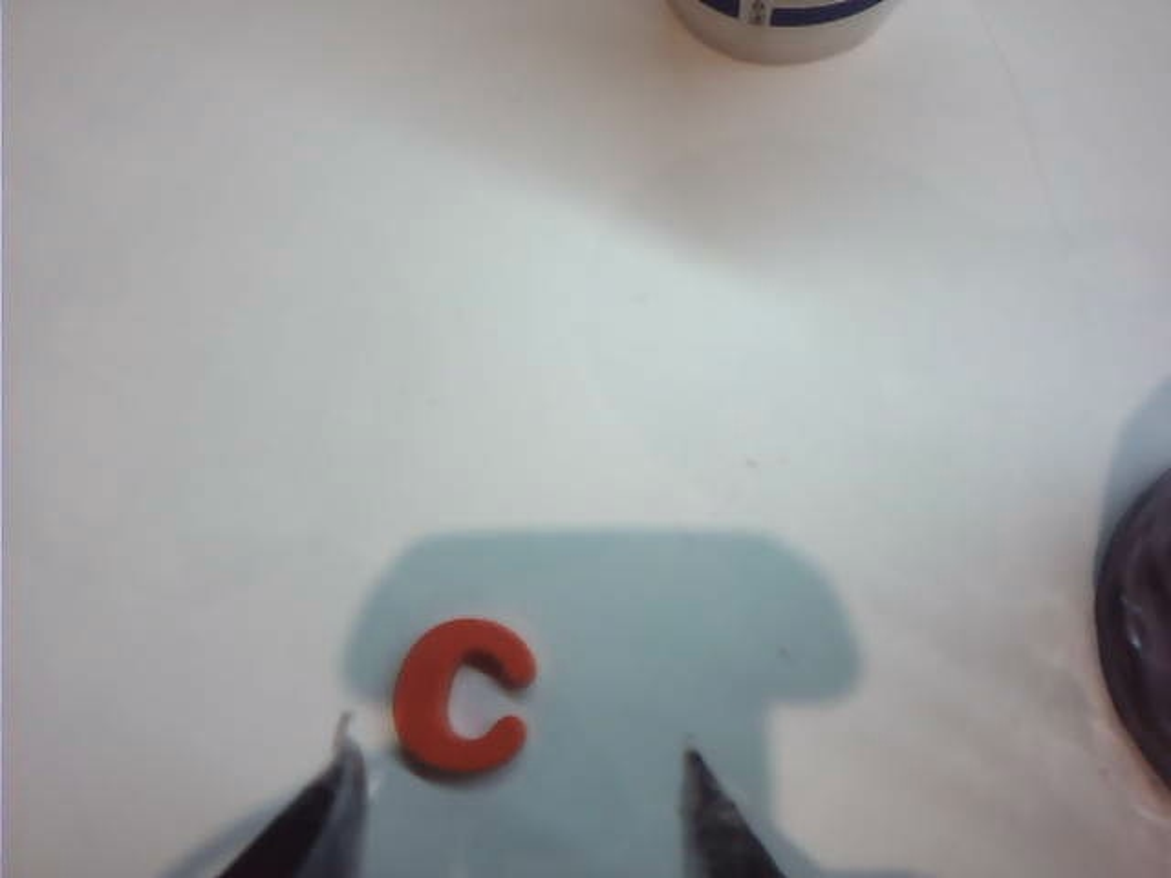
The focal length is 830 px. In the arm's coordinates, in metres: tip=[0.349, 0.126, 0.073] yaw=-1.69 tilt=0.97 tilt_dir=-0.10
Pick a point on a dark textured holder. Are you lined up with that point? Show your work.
Dark textured holder: pixel (1144, 631)
Where the gripper would land if lowered vertically: (547, 772)
Gap right in the image ≈ 0.090 m
Gap up in the image ≈ 0.022 m
Image right, in the arm's axes = (cos(yaw), sin(yaw)) = (cos(-1.69), sin(-1.69)) = (-0.119, -0.993)
Image up, in the arm's axes = (-sin(yaw), cos(yaw)) = (0.993, -0.119)
Move = gap right × image right + gap up × image up = 0.090 × (-0.119, -0.993) + 0.022 × (0.993, -0.119) = (0.011, -0.092) m
Goal = tip + move = (0.349, 0.126) + (0.011, -0.092) = (0.360, 0.034) m
Distance to move = √(0.011² + (-0.092)²) = 0.093 m
Lined up (within 0.02 m)? 0.093 ≥ 0.02, so no
